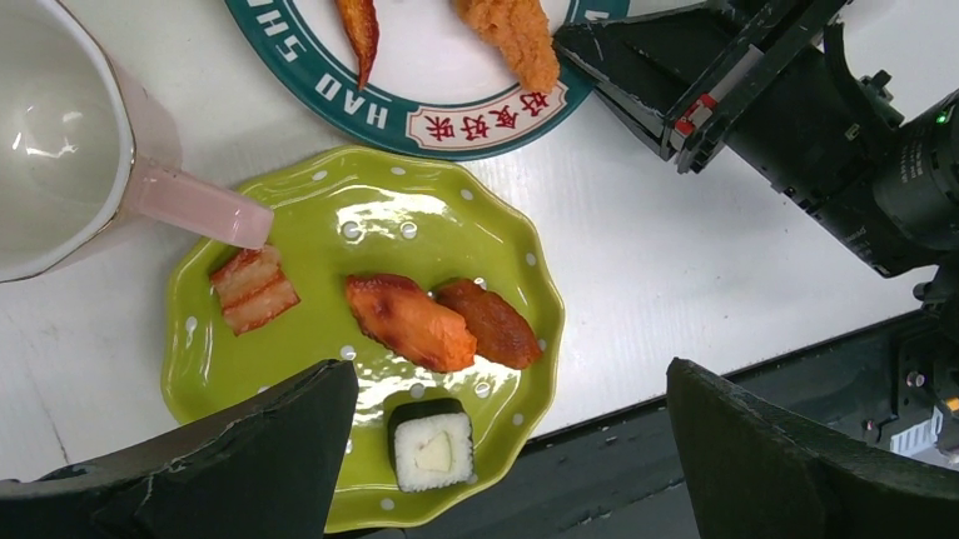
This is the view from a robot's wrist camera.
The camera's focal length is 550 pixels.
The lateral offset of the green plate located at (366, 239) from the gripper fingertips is 0.073 metres left.
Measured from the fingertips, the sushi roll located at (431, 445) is 0.145 metres away.
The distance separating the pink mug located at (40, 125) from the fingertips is 0.219 metres.
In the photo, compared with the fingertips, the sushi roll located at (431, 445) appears lower.
